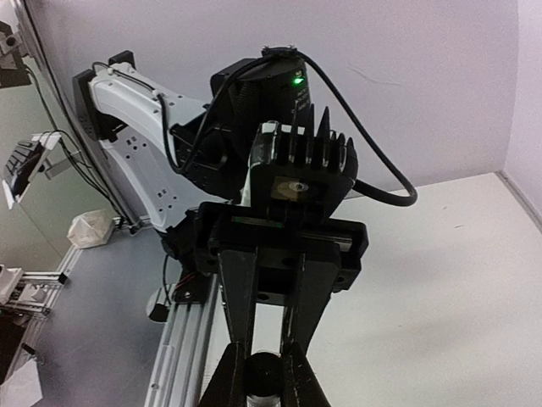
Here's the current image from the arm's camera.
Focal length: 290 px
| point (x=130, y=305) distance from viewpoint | 585 mm. |
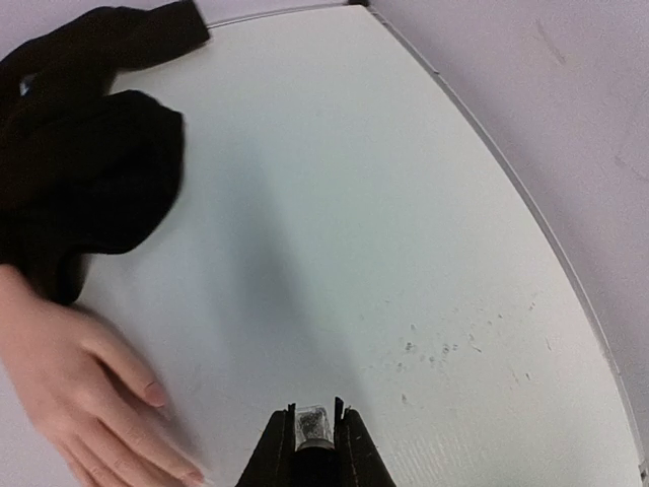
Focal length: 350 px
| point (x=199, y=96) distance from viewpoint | 300 mm. |
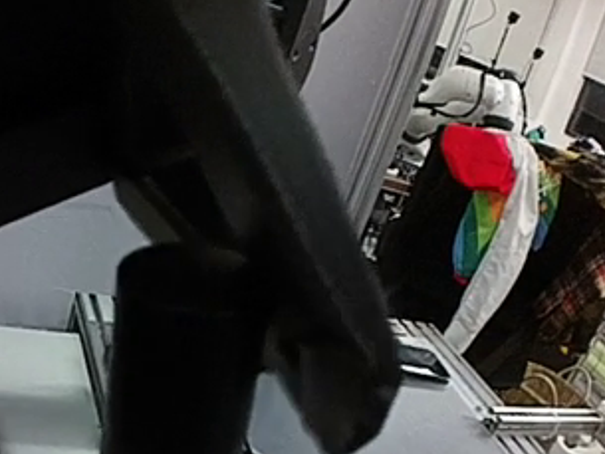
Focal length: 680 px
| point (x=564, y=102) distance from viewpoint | 5633 mm. |
